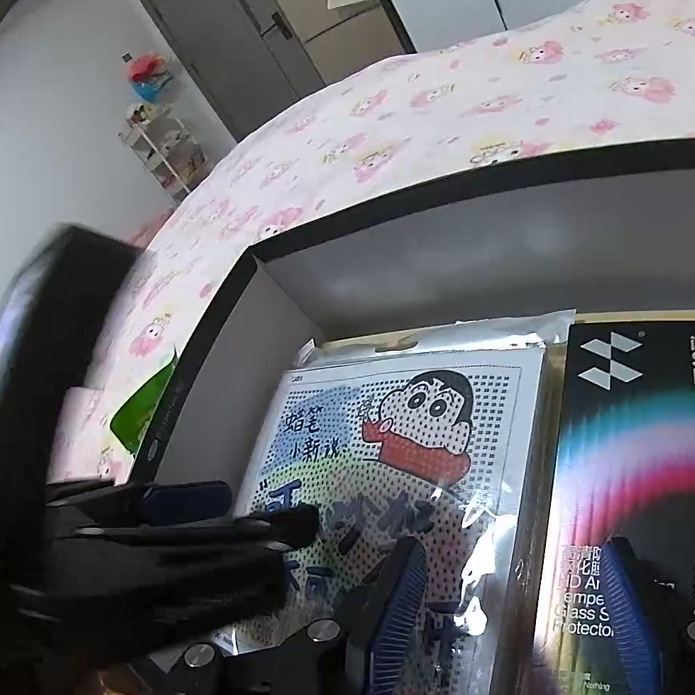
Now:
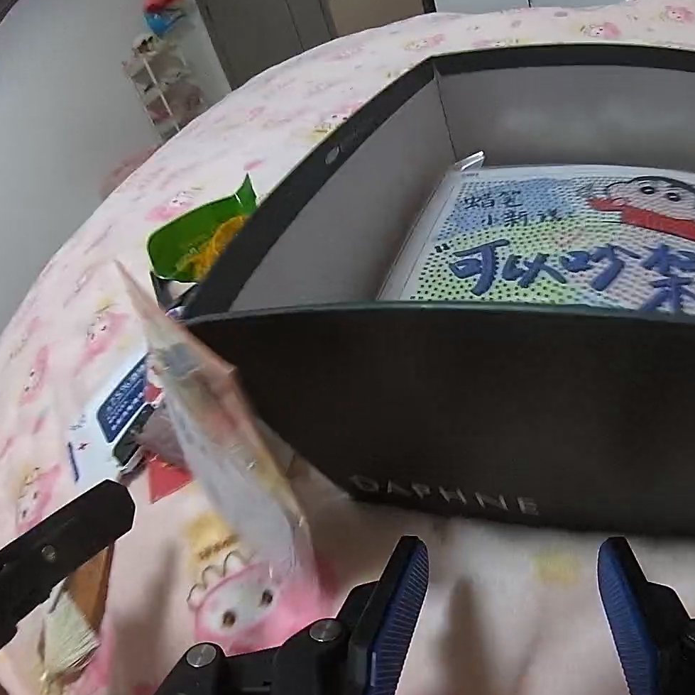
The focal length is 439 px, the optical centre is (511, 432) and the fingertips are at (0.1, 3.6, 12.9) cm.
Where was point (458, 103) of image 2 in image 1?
[291, 282]
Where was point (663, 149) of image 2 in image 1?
[496, 283]
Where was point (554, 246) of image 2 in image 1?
[326, 494]
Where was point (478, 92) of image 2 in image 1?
[299, 271]
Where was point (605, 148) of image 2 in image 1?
[436, 296]
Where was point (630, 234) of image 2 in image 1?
[380, 479]
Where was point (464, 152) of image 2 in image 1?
[314, 326]
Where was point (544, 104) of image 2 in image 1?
[360, 270]
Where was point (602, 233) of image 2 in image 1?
[360, 477]
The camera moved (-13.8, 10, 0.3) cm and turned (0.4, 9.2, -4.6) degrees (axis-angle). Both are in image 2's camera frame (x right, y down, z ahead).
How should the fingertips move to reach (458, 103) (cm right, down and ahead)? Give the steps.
Match in image 1: (291, 282)
Lens distortion: too large to triangulate
Depth by eye ≈ 21.4 cm
Right of the camera ≈ -3.2 cm
Down from the camera ≈ -20.4 cm
Offset = (right, down, depth) − fingertips = (-3.2, -20.4, 21.4) − (0.1, 3.6, 12.9) = (-3.3, -24.0, 8.5) cm
Between the fingers? no
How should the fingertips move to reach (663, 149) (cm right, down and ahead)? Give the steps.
Match in image 1: (496, 283)
Lens distortion: too large to triangulate
Depth by eye ≈ 22.0 cm
Right of the camera ≈ 9.5 cm
Down from the camera ≈ -17.7 cm
Offset = (right, down, depth) − fingertips = (9.5, -17.7, 22.0) − (0.1, 3.6, 12.9) = (9.4, -21.3, 9.1) cm
Between the fingers? no
